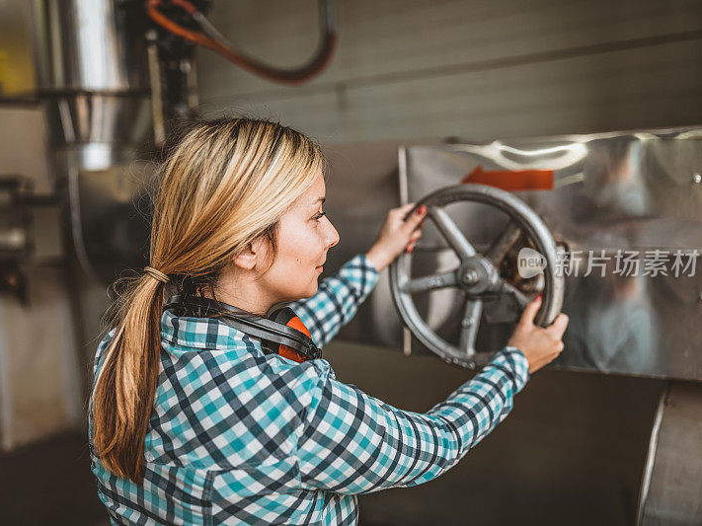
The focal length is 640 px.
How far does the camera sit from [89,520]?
2.37 meters

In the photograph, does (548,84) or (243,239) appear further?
(548,84)

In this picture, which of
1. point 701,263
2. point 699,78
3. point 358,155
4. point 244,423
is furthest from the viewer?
point 699,78

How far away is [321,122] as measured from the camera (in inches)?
117

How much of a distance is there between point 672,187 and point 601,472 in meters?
1.47

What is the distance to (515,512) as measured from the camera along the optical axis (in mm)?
2475

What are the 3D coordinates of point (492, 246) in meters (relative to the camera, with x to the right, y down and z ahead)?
(0.28, -0.03, 1.28)

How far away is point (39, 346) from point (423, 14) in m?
2.27

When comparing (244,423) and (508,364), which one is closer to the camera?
(244,423)

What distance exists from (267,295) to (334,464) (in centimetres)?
27

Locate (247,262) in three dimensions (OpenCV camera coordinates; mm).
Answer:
(-145, -1, 889)

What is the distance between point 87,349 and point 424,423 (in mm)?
2521

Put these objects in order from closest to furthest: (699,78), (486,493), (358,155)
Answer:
(358,155) < (699,78) < (486,493)

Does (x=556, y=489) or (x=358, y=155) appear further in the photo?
(x=556, y=489)

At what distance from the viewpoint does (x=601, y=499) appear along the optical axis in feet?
7.62

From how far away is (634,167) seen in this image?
48.5 inches

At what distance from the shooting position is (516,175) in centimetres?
134

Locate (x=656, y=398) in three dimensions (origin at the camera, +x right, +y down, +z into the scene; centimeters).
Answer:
(106, 47, 223)

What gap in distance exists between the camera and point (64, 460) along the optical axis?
2.86 m

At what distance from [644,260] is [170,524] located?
38.2 inches

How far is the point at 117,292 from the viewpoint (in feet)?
3.39

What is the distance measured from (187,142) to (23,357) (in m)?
2.42

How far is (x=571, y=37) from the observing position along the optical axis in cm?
233
